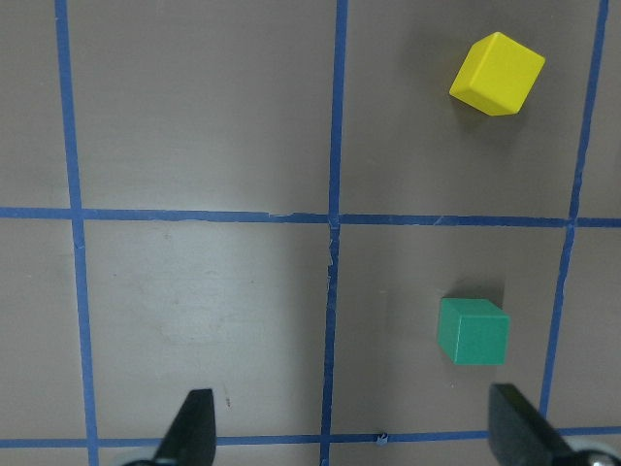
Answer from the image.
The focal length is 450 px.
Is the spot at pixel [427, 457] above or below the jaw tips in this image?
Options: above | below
below
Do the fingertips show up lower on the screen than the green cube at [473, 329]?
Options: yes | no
yes
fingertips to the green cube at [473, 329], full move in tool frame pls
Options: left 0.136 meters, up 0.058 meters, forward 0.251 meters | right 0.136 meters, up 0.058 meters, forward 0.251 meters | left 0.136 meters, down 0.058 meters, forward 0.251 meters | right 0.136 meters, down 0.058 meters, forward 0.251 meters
right 0.136 meters, down 0.058 meters, forward 0.251 meters
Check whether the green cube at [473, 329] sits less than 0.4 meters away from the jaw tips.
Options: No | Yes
Yes
